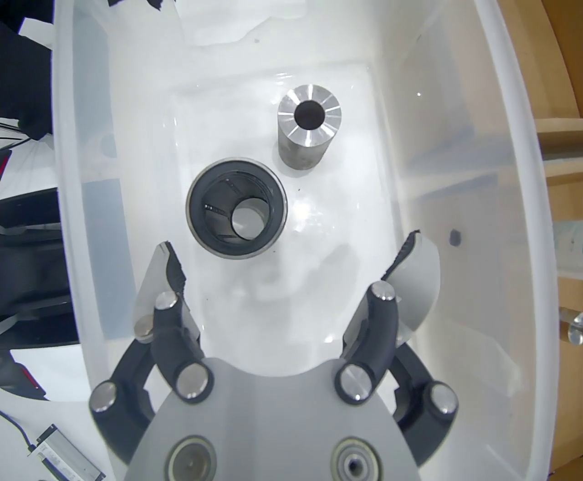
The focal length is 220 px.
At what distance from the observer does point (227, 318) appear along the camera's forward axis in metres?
0.177

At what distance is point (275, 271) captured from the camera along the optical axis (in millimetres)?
177

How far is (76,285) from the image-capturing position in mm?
79

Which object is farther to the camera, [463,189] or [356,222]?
[356,222]

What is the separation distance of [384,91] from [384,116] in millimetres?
19

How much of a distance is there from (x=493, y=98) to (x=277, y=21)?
0.432 ft

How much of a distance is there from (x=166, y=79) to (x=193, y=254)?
14.1 cm

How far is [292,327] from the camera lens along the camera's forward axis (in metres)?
0.178

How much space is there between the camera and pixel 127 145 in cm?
13.4

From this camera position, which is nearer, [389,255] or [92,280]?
[92,280]

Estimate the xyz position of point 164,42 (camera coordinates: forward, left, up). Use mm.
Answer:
(134, 78, 124)

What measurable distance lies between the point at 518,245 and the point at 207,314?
0.649 ft

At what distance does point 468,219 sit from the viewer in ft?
0.365

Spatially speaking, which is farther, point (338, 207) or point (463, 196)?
point (338, 207)

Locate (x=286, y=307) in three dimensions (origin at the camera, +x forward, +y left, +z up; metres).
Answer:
(0.178, -0.001, -0.062)

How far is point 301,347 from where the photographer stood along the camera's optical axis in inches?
7.02

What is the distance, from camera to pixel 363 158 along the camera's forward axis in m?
0.178
